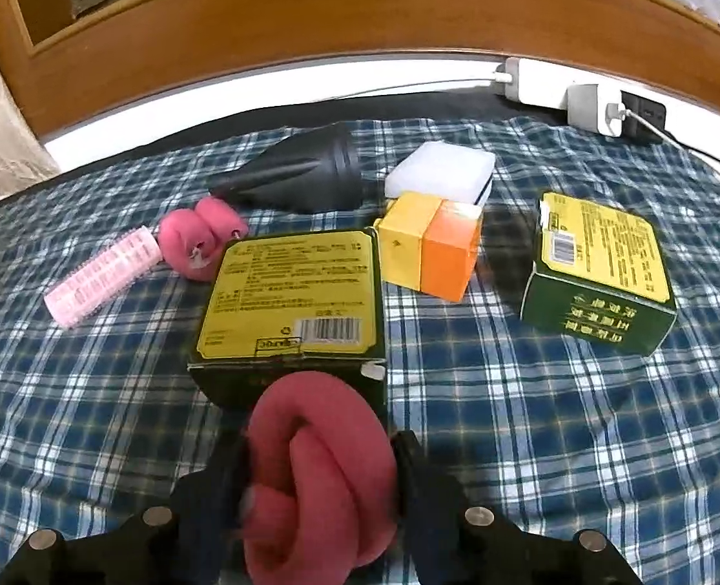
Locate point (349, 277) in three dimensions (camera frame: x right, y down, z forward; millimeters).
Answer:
(-4, -5, 142)

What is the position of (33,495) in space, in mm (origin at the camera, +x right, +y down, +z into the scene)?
(-140, 85, 111)

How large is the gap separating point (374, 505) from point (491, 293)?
0.380ft

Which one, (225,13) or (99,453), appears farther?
(225,13)

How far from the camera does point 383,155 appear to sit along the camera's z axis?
28.0 cm

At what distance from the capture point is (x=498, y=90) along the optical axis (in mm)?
344

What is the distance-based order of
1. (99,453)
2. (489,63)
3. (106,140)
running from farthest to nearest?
(106,140) → (489,63) → (99,453)

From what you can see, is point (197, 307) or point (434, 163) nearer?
point (197, 307)

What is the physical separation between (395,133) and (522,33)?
17.8 centimetres

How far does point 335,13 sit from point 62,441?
14.82 inches

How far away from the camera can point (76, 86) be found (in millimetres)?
307

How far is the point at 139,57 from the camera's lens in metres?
0.302

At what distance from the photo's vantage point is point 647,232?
0.155 metres

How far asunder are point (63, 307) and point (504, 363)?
214mm

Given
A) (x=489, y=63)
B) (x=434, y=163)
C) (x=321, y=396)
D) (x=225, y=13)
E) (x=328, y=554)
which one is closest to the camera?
(x=328, y=554)

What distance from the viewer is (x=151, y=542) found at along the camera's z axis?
5.8 centimetres

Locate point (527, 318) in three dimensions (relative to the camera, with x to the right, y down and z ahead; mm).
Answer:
(72, 9, 160)

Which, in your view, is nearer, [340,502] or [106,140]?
[340,502]

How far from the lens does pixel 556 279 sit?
141mm

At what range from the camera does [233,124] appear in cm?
34.9

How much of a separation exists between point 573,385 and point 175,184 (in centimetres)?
29.8

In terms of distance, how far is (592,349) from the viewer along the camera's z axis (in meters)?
0.151

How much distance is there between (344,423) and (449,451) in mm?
48
